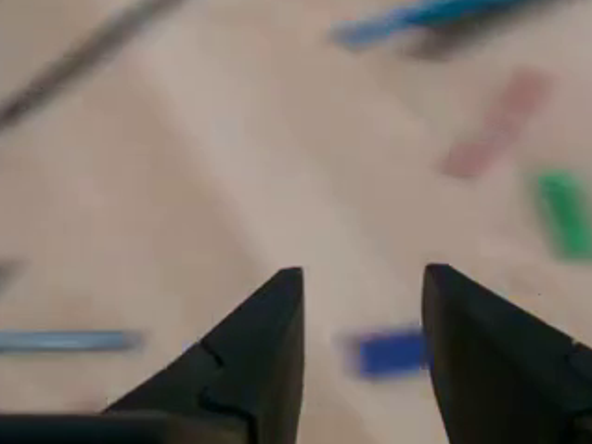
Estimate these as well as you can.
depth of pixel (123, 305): 285mm
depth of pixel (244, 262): 294mm
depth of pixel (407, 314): 289mm
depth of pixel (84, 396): 271mm
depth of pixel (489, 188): 313mm
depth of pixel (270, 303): 88mm
